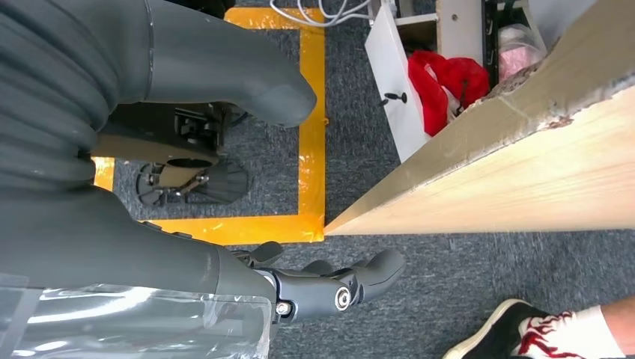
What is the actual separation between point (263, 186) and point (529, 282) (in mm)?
728

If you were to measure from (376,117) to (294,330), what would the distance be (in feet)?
1.930

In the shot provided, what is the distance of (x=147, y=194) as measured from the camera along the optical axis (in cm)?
80.1

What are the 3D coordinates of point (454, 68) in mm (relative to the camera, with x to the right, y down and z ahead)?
(314, -264, 732)

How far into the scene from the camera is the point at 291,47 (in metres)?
0.920

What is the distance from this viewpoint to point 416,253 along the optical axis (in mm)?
823

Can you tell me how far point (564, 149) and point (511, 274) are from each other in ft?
2.917

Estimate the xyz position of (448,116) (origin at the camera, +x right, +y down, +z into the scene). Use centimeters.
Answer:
(29.7, -15.3, 72.6)

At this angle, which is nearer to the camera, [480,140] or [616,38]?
[616,38]

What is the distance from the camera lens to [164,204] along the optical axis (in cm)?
80.9

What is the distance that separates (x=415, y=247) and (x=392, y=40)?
511mm

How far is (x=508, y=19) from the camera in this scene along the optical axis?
31.65 inches

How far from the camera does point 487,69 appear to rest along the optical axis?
78.7 cm

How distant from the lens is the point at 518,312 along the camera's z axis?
2.420ft

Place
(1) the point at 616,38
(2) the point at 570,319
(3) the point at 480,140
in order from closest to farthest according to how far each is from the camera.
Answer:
(1) the point at 616,38 → (3) the point at 480,140 → (2) the point at 570,319

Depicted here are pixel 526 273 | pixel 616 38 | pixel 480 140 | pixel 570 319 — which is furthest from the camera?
pixel 526 273

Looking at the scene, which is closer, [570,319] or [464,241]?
[570,319]

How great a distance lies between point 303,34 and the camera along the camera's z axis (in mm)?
926

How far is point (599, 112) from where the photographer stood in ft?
0.211

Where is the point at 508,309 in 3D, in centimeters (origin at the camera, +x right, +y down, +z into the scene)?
(45.5, 29.9, 75.9)

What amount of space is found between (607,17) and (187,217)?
84.7 cm

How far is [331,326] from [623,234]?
0.819m

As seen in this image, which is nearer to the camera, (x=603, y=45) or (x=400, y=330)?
(x=603, y=45)
